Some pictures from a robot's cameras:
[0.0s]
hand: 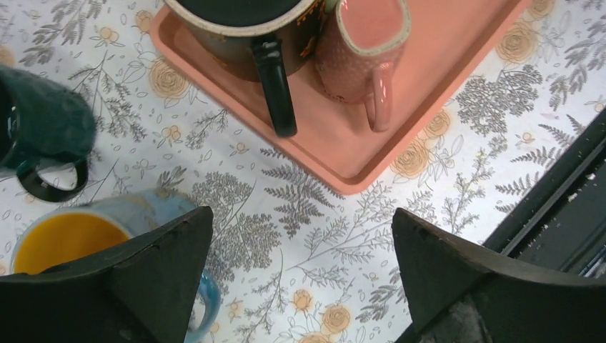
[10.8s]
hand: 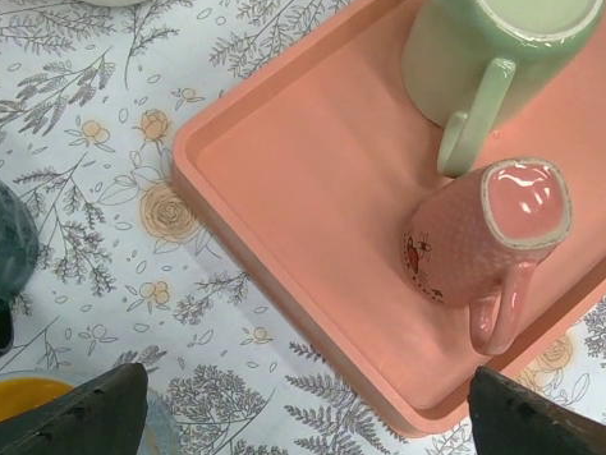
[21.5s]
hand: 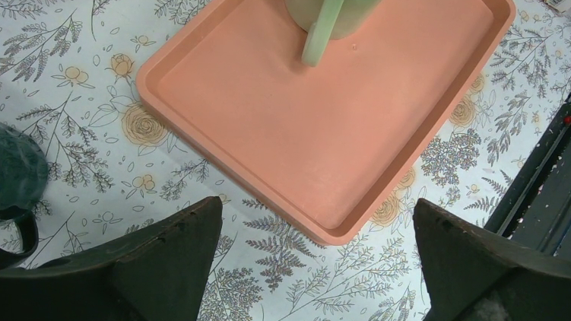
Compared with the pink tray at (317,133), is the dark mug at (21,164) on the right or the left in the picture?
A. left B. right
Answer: A.
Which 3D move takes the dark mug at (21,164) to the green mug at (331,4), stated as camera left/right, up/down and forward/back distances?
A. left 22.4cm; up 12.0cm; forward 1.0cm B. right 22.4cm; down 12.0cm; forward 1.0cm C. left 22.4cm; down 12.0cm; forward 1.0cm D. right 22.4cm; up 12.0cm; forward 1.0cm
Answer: D.
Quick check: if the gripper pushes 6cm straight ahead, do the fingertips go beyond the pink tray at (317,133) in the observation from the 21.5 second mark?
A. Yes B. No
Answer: B.
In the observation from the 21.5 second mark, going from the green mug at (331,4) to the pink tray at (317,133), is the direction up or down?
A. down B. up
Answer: A.
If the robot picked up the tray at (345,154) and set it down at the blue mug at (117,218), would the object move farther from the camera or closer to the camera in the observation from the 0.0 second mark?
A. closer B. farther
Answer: A.
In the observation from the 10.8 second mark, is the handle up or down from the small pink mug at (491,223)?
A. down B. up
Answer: B.
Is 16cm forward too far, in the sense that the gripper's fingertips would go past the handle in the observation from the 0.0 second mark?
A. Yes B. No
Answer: A.
